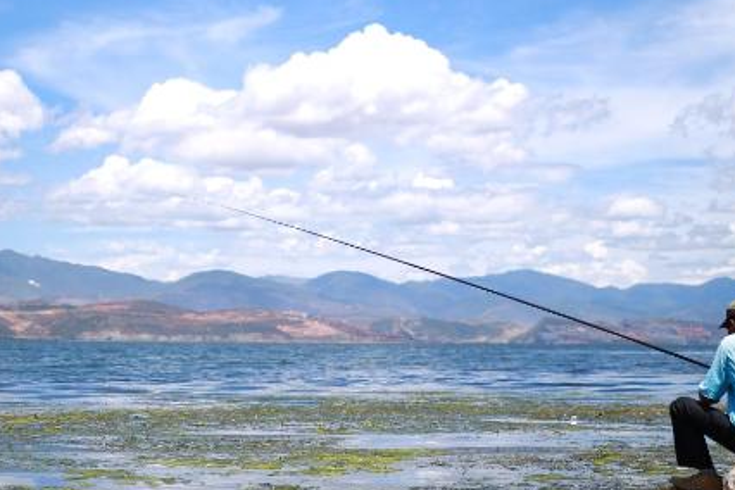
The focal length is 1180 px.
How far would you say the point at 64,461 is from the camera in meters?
21.5

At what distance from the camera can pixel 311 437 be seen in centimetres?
2776

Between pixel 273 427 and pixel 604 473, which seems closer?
pixel 604 473

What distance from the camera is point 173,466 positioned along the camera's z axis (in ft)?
68.6

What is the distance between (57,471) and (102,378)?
2021 inches

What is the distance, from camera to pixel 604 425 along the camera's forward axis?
108ft

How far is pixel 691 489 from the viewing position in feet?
50.0

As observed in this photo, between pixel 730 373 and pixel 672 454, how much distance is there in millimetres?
9283

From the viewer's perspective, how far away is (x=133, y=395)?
161 feet

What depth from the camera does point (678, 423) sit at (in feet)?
50.4

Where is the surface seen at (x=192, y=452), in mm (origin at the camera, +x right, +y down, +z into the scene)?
(-3467, 4124, 23561)

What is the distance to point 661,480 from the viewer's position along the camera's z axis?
19.1m

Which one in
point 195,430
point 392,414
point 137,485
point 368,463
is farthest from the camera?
point 392,414

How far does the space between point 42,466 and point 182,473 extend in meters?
2.57

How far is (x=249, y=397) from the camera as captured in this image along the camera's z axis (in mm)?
48212

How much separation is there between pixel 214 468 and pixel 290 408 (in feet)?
64.5

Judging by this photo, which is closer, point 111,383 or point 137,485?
point 137,485

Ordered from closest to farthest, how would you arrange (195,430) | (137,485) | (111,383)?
(137,485)
(195,430)
(111,383)

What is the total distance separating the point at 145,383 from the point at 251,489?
46478 millimetres

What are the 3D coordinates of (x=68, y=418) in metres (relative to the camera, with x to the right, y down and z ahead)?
(-8.42, 4.89, 33.63)

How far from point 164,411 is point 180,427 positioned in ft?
22.7

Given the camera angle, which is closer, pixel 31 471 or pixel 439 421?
pixel 31 471

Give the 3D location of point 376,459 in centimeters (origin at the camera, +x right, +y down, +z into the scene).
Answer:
(18, 411, 2255)
